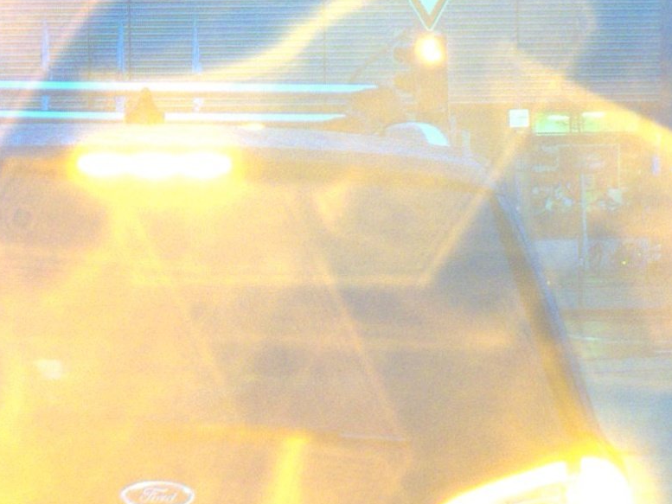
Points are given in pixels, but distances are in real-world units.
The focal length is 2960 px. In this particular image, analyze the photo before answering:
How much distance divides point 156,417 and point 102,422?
0.09 metres

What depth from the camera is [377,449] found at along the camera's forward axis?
15.5 feet

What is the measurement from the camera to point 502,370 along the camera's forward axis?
4.65 m

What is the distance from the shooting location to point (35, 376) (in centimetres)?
472

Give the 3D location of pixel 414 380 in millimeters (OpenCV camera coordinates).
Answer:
(125, 203, 4697)

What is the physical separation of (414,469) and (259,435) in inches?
10.0

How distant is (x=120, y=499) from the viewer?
15.4ft

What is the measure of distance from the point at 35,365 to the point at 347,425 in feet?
1.67

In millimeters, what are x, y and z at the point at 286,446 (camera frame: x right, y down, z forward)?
(-80, 312, 4772)

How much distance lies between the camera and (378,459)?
4745 mm

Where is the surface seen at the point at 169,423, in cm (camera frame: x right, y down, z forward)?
(-27, 27, 474)

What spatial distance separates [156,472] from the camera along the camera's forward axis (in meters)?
4.70

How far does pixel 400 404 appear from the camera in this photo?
4793mm

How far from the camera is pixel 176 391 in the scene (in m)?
4.70

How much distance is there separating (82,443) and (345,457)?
1.38 feet

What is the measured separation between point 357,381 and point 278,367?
13 cm

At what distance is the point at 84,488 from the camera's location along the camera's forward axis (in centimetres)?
473

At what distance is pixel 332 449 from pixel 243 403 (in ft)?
0.53
